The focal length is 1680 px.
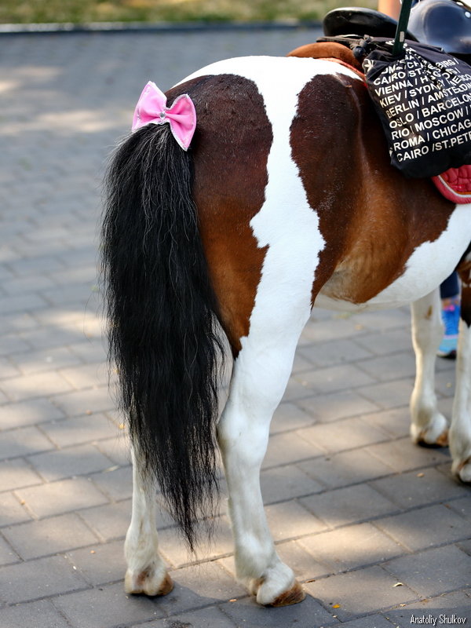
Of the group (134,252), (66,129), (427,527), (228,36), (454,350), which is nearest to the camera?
(134,252)

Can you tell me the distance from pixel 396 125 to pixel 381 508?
76.9 inches

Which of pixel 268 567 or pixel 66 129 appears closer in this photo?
pixel 268 567

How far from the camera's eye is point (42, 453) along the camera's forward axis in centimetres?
675

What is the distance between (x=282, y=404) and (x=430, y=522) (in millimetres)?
1650

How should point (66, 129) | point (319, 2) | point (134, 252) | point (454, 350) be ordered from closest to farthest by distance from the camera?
1. point (134, 252)
2. point (454, 350)
3. point (66, 129)
4. point (319, 2)

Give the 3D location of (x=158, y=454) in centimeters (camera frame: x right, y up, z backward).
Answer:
(-21, -39, -464)

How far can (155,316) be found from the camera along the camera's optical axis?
4.46 meters

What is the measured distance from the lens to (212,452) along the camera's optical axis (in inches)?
188

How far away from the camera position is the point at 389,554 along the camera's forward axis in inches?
222

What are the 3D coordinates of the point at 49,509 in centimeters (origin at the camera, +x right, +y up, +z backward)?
(-67, -71, -606)

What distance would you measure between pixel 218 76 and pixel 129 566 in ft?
5.24

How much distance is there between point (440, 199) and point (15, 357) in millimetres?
3720

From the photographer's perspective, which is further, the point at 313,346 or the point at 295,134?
the point at 313,346

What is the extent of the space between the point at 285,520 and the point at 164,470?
141 cm

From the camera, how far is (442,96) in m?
4.77

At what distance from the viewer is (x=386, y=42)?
4.94 metres

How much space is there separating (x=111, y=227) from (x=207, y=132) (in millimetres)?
388

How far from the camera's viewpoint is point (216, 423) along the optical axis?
191 inches

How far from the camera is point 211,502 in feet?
15.9

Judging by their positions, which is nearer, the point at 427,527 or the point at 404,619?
the point at 404,619

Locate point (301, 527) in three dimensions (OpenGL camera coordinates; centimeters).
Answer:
(23, -75, -590)

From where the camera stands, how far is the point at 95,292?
382 inches
